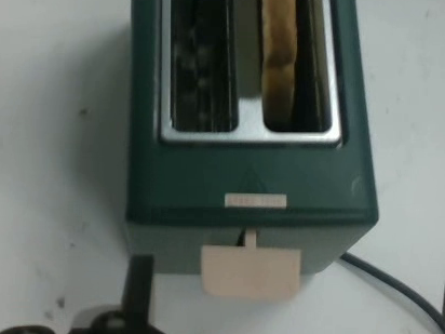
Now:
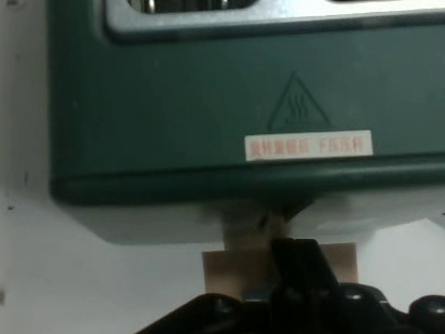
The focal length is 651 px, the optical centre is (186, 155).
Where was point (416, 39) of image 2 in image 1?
[311, 153]
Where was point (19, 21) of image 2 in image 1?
[87, 124]
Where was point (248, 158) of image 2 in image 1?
[226, 204]
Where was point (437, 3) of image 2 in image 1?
[323, 136]
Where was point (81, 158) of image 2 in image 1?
[143, 199]
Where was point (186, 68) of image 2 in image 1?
[198, 159]
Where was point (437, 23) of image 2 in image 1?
[322, 146]
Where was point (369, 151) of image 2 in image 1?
[285, 205]
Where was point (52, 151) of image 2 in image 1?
[128, 196]
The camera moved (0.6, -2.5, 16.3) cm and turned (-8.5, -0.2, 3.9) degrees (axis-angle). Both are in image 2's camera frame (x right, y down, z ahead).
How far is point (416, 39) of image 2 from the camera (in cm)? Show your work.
Match in image 1: (311, 153)
Lens distortion: small
Corrected for the turn = (311, 153) rotated by (8.5, 0.2, -3.9) degrees = (311, 47)
Parallax in x = 311 − 416 = -105 px
Pixels from centre = 311 − 186 = 125 px
Depth = (focal length × move right − pixels from centre × move ahead) / parallax = (651 × 0.6 − 125 × 16.3) / (-105) = (390.6 − 2037.5) / (-105) = -1646.9 / (-105) = 15.7 cm
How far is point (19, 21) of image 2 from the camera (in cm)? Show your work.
Match in image 1: (87, 124)
Lens distortion: small
Corrected for the turn = (87, 124) rotated by (8.5, 0.2, -3.9) degrees = (82, 33)
Parallax in x = 82 − 19 = 63 px
Pixels from centre = 82 − 186 = -104 px
Depth = (focal length × move right − pixels from centre × move ahead) / parallax = (651 × 0.6 − (-104) × 16.3) / 63 = (390.6 − (-1695.2)) / 63 = 2085.8 / 63 = 33.1 cm
